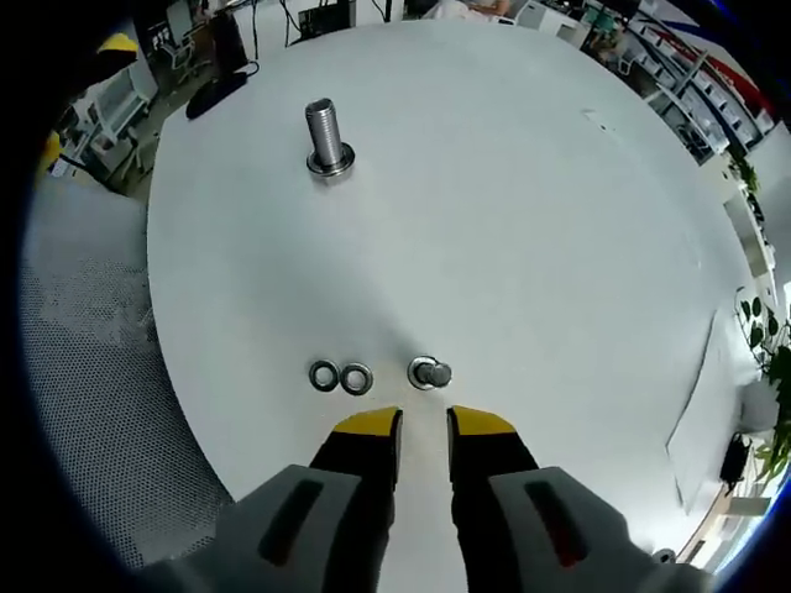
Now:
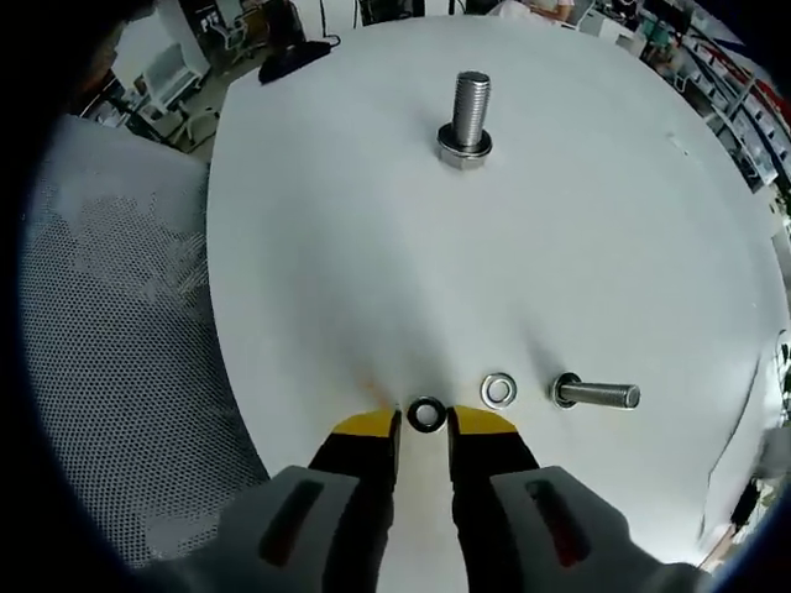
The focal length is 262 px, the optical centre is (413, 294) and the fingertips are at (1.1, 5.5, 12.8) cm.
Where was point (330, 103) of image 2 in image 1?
[239, 135]
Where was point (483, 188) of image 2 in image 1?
[347, 200]
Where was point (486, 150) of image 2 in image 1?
[347, 164]
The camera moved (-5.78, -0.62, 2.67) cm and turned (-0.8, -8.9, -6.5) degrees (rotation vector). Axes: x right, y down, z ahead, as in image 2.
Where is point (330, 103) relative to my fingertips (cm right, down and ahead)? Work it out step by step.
Match in image 1: (239, 135)
Lens distortion: too large to triangulate
Depth ~ 19.6 cm
Right of the camera ~ -8.2 cm
Down from the camera ~ -18.7 cm
Offset = (right, down, depth) - fingertips = (-8.2, -18.7, 19.6) - (1.1, 5.5, 12.8) = (-9.3, -24.2, 6.8) cm
Between the fingers? no
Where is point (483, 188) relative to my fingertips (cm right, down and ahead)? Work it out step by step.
Match in image 1: (347, 200)
Lens distortion: too large to triangulate
Depth ~ 15.8 cm
Right of the camera ~ 4.6 cm
Down from the camera ~ -7.0 cm
Offset = (right, down, depth) - fingertips = (4.6, -7.0, 15.8) - (1.1, 5.5, 12.8) = (3.5, -12.5, 3.0) cm
Between the fingers? no
